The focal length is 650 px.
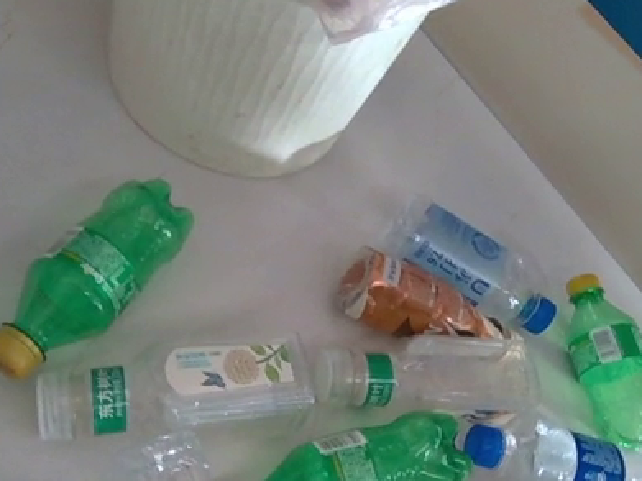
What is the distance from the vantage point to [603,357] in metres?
0.541

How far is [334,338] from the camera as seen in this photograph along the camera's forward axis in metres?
0.500

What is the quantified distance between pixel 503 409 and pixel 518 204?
0.280 meters

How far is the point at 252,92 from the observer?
460 mm

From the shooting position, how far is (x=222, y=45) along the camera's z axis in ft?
1.436

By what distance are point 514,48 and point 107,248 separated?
0.600 metres

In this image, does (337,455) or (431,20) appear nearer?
(337,455)

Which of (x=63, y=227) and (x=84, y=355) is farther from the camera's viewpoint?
(x=63, y=227)

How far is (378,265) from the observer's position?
47.6cm

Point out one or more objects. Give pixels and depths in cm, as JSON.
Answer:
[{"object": "green bottle", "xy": [358, 471], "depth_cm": 38.2}]

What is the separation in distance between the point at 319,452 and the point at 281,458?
0.048 meters

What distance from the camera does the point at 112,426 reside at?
370 mm

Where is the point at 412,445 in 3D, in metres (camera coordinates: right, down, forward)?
(0.058, 0.131, 0.402)

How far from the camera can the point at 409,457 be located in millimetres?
397

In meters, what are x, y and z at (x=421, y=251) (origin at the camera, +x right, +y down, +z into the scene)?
(0.081, 0.010, 0.526)

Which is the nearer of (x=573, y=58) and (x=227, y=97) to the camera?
(x=227, y=97)

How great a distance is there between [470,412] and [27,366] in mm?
300

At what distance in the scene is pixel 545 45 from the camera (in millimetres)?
778
